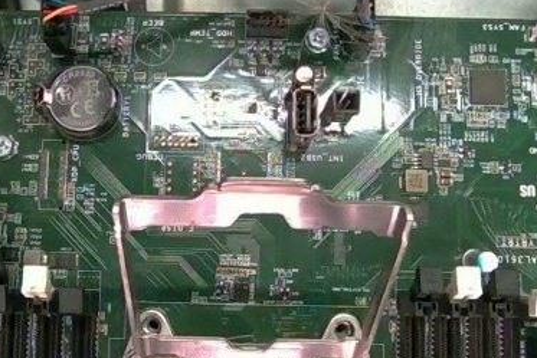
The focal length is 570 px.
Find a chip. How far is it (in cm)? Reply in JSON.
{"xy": [485, 82], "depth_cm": 17.3}
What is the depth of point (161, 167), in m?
0.172
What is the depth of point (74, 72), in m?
0.168
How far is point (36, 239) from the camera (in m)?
0.170
